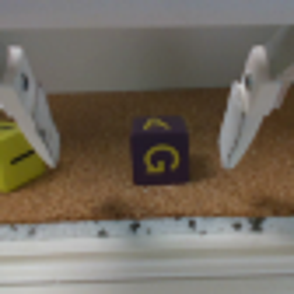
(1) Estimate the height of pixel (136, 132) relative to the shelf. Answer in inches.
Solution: 1.4
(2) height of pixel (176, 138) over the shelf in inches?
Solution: 1.2
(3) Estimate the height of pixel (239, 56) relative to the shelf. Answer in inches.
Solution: 1.3
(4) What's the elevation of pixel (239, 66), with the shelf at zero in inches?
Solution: 0.9
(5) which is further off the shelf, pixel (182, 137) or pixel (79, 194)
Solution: pixel (182, 137)
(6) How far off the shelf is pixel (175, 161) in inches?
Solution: 0.7
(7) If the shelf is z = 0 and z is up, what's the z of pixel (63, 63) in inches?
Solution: 1.3
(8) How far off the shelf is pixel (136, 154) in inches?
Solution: 0.9
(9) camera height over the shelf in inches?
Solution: 4.3
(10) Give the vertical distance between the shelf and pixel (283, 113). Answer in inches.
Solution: 0.0
